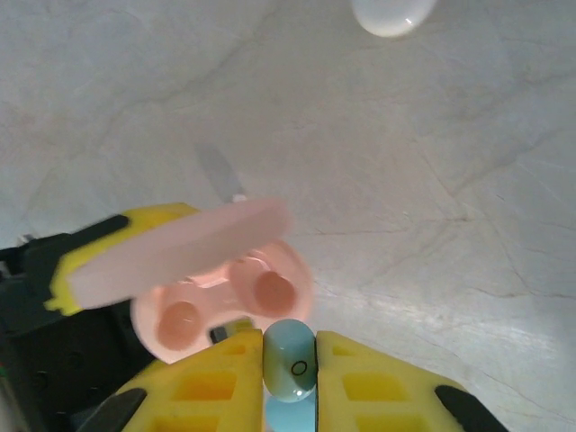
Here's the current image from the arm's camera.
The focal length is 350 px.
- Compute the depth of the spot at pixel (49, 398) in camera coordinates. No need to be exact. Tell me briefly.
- Roughly 127 millimetres.
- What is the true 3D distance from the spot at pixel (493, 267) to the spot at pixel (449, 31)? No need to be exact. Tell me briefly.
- They're about 142 millimetres apart.
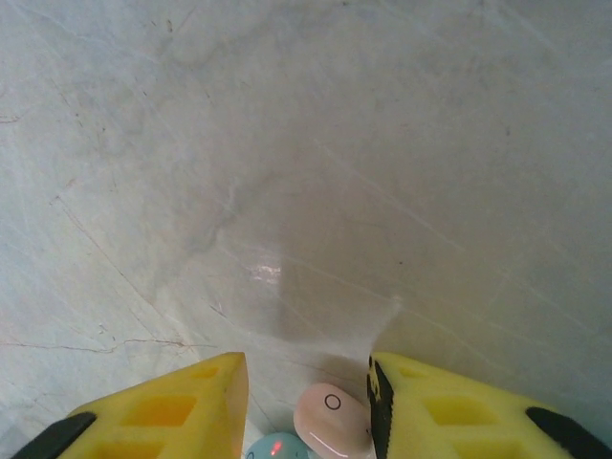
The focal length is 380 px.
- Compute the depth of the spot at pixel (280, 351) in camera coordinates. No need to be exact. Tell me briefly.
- Roughly 102 millimetres.
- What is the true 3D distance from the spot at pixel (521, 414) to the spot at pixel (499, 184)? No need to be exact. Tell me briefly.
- They're about 39 millimetres apart.
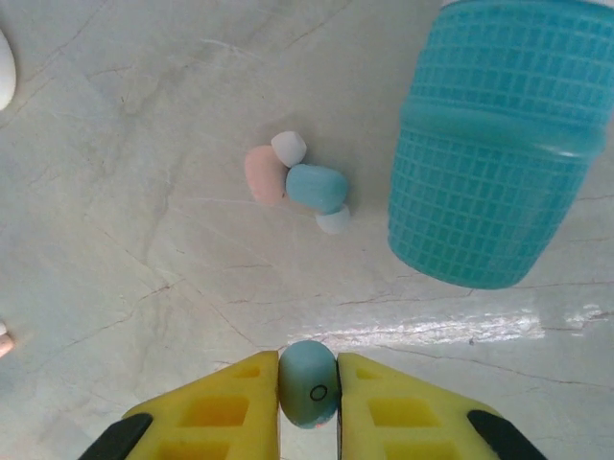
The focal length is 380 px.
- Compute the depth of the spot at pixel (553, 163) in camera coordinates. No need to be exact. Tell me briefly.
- Roughly 75 millimetres.
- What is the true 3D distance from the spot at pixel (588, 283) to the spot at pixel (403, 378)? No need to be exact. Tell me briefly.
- They're about 80 millimetres apart.
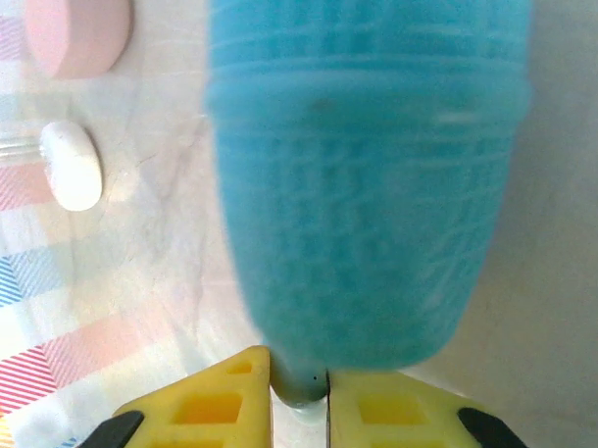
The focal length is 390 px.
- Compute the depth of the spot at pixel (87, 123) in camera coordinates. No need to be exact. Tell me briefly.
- Roughly 207 millimetres.
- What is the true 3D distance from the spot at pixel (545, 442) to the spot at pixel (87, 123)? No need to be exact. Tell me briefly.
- They're about 232 millimetres apart.
